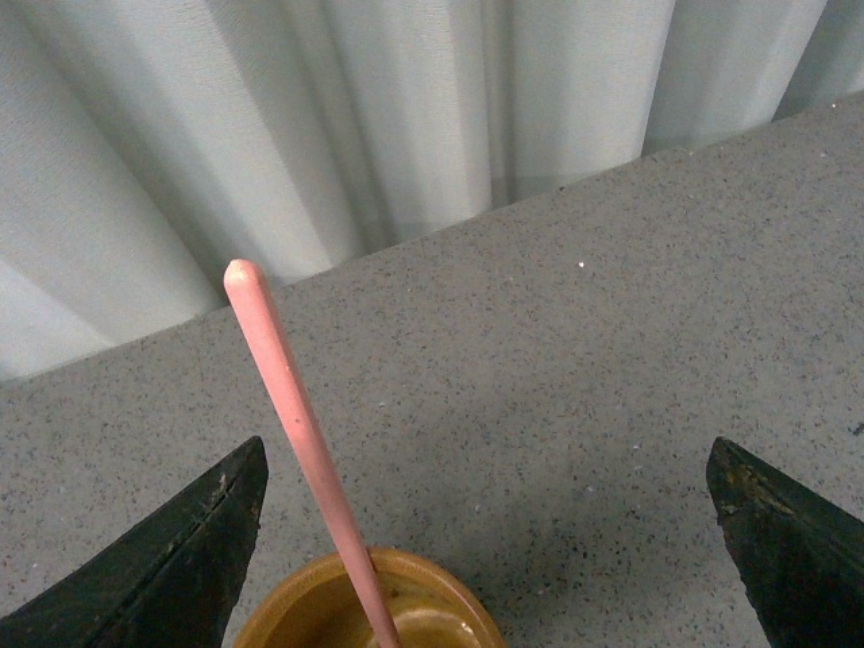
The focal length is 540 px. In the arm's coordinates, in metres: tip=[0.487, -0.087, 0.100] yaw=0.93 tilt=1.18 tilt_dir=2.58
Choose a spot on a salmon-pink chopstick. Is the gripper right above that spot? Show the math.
Salmon-pink chopstick: pixel (247, 289)
Going straight down, the gripper lands at: (520, 621)
Offset right in the picture: about -0.045 m
Offset up in the picture: about 0.032 m
Picture right, in the arm's axes = (cos(yaw), sin(yaw)) = (cos(0.93), sin(0.93)) = (0.598, 0.802)
Picture up, in the arm's axes = (-sin(yaw), cos(yaw)) = (-0.802, 0.598)
Move = offset right * picture right + offset up * picture up = -0.045 * (0.598, 0.802) + 0.032 * (-0.802, 0.598) = (-0.053, -0.017) m
Goal = tip + move = (0.487, -0.087) + (-0.053, -0.017) = (0.434, -0.104) m
Length of the move = sqrt((-0.053)^2 + (-0.017)^2) = 0.056 m
Lined up (within 0.02 m)? 0.056 >= 0.02, so no
